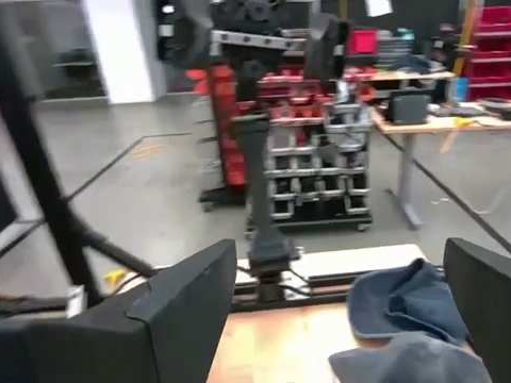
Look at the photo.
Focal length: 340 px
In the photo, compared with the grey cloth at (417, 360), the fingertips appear higher.
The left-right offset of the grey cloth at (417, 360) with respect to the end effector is 114 mm right.
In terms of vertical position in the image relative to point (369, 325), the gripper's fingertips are further up.
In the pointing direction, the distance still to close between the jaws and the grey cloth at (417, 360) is 191 mm.
